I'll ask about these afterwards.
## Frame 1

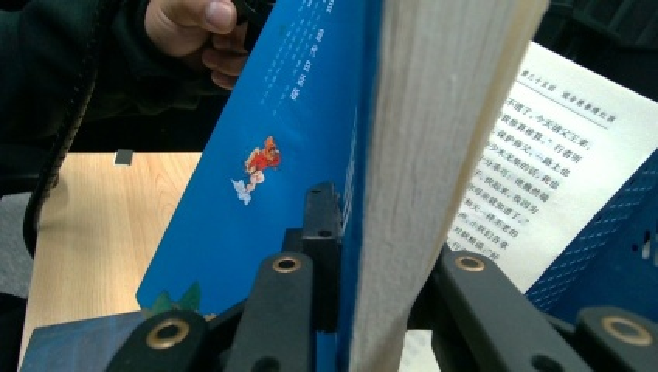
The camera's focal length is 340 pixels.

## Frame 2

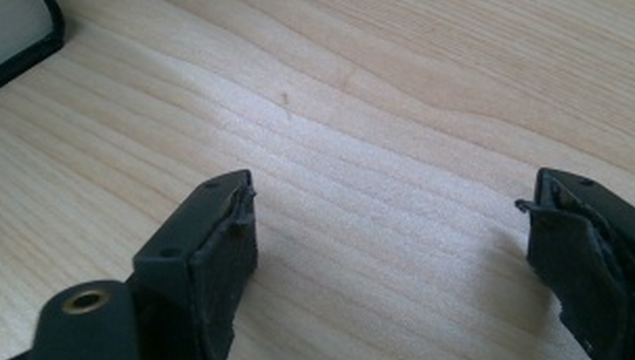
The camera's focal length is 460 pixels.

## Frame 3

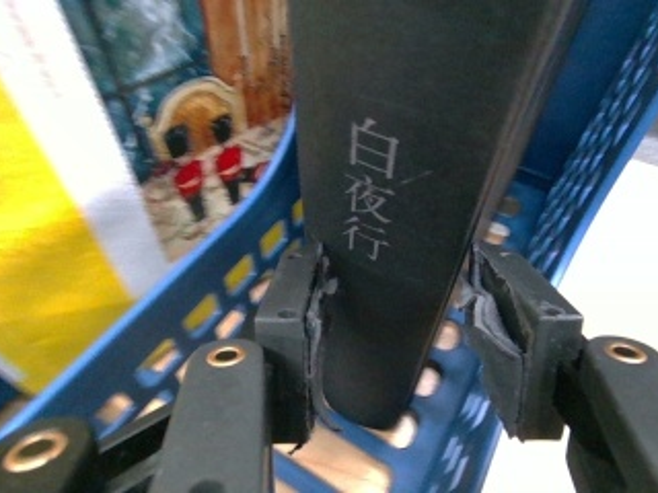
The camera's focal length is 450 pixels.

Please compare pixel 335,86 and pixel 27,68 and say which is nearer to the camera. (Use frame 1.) Looking at pixel 335,86 and pixel 27,68, the camera sits closer to pixel 335,86.
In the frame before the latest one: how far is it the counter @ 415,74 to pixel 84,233 The direct distance between the counter @ 415,74 and pixel 84,233 works out to 98 mm.
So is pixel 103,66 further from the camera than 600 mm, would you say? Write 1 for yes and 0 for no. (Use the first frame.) 0
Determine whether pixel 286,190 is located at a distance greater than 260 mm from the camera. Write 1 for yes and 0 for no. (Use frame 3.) 0
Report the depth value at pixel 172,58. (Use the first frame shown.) Pixel 172,58 has a depth from the camera of 245 mm.
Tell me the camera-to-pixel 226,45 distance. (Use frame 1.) Looking through the camera, pixel 226,45 is about 234 mm away.
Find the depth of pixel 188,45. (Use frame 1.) In camera coordinates, pixel 188,45 has a depth of 233 mm.
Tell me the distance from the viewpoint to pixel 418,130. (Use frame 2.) Pixel 418,130 appears at a camera distance of 124 mm.
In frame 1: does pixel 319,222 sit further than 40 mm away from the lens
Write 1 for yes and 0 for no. 1
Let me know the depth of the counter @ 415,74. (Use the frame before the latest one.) Along the camera's viewing axis, the counter @ 415,74 is 134 mm out.
